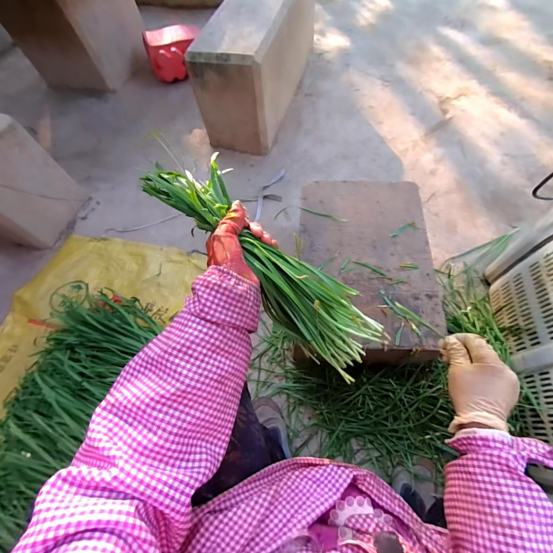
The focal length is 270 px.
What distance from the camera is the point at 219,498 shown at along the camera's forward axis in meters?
0.307

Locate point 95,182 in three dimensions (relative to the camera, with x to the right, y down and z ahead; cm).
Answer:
(-64.6, -33.6, 97.8)

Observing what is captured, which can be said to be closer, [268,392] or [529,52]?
[268,392]

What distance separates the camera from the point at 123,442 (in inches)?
10.03

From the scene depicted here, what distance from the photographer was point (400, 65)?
1.203 m

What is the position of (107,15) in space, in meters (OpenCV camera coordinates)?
(-0.637, -0.984, 1.032)

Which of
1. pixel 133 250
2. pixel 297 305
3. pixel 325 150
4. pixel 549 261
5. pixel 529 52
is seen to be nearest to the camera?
pixel 297 305

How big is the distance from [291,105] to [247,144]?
0.983ft

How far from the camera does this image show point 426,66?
3.906ft

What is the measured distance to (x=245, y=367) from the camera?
32.8cm

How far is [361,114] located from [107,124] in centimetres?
102.2

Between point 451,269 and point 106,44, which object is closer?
point 451,269

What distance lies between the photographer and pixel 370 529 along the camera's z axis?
1.049 ft

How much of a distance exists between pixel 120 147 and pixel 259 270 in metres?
1.062

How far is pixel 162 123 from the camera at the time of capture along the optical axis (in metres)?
1.143

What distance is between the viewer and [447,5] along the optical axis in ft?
4.488

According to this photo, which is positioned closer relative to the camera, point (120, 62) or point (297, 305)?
point (297, 305)

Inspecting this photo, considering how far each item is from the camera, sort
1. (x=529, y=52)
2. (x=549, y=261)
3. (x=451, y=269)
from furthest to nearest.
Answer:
(x=529, y=52), (x=451, y=269), (x=549, y=261)

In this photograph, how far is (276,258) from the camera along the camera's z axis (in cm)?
35.4

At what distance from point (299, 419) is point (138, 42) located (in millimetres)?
1572

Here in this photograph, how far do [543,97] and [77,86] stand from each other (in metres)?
1.896

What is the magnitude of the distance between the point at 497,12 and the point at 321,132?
1.141 meters

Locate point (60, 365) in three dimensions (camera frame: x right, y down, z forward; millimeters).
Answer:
(-530, 218, 672)
